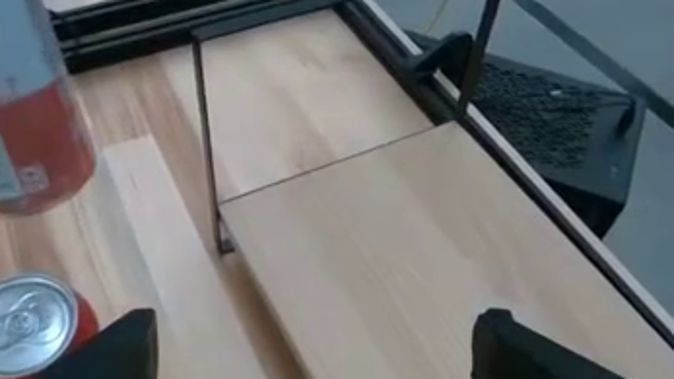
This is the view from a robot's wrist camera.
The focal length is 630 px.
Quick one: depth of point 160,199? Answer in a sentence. The distance from the camera to point 160,199 is 482 millimetres.
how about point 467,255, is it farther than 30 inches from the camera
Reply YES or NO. NO
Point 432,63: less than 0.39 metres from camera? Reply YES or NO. NO
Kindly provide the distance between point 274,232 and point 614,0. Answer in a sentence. Going straight from point 274,232 to point 614,0 covers 2243 millimetres.
